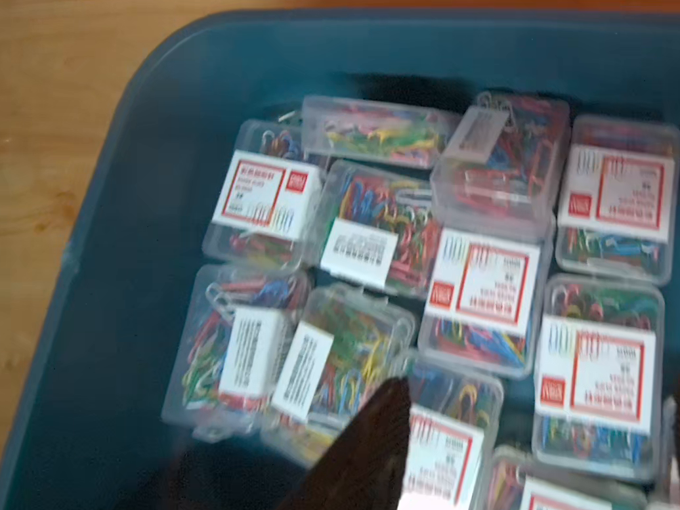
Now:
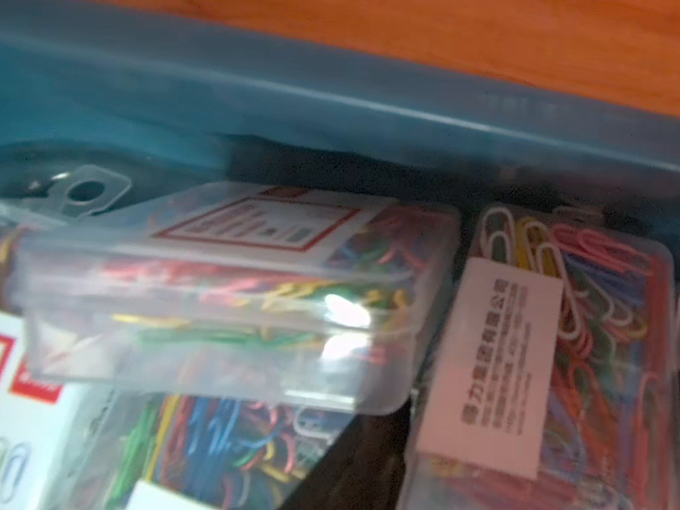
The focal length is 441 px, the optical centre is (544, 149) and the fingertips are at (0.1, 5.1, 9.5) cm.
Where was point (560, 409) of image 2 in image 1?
[502, 151]
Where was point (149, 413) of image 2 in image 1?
[337, 200]
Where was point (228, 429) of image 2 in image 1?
[368, 204]
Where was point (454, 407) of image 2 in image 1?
[456, 145]
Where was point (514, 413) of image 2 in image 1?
[480, 147]
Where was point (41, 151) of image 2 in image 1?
[284, 108]
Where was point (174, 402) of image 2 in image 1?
[346, 196]
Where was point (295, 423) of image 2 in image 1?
[396, 198]
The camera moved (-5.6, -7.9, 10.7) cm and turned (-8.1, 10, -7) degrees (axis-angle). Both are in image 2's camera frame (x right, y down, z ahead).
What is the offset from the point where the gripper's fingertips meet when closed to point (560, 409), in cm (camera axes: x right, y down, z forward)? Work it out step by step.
Match in image 1: (502, 151)
Lens distortion: small
With the camera's turn undone = (502, 151) rotated by (8.1, -10, 7) degrees = (425, 77)
Disparity in y = 77 - 409 = -332 px
Pixels from centre = 77 - 149 = -72 px
Depth = (focal length × move down - pixels from centre × move ahead) / disparity = (441 × (-7.9) - (-72) × 10.7) / (-332) = (-3483.9 - (-770.4)) / (-332) = -2713.5 / (-332) = 8.2 cm
Right of the camera ≈ 0.3 cm
Down from the camera ≈ 4.5 cm
Offset = (right, down, depth) - fingertips = (0.3, 4.5, 8.2) - (0.1, 5.1, 9.5) = (0.2, -0.6, -1.3) cm
If I closed now, would that point be between the fingertips? maybe
